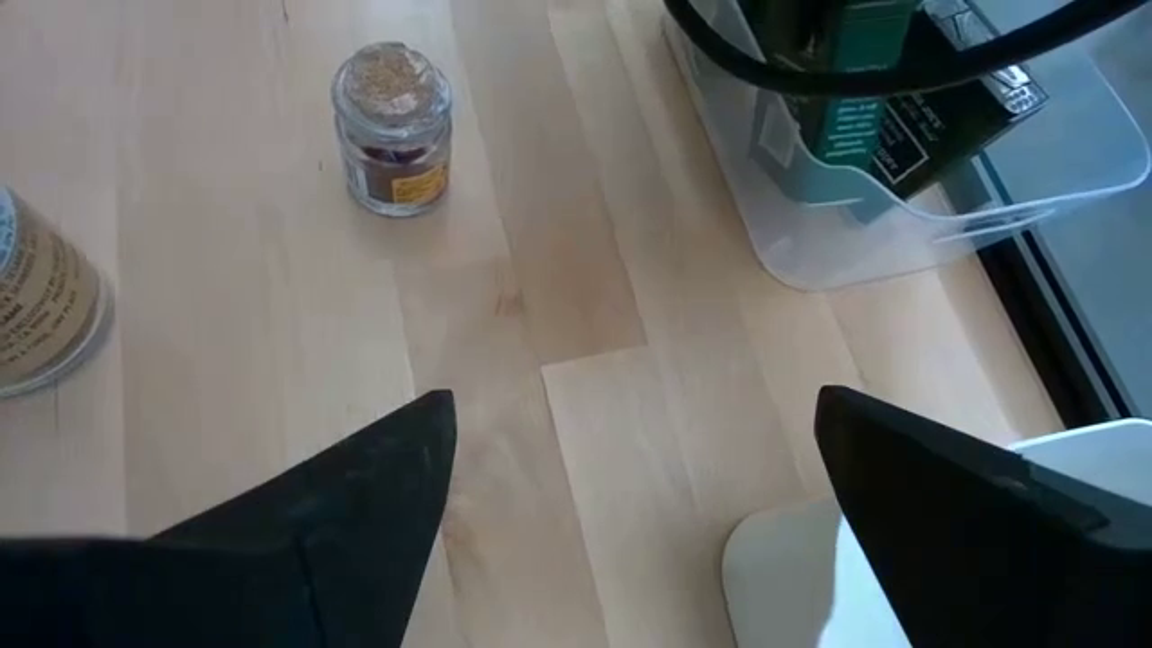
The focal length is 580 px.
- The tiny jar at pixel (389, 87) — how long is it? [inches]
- 2.5 inches
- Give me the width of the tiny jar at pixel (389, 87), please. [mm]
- 38 millimeters
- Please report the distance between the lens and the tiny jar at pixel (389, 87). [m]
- 0.190 meters
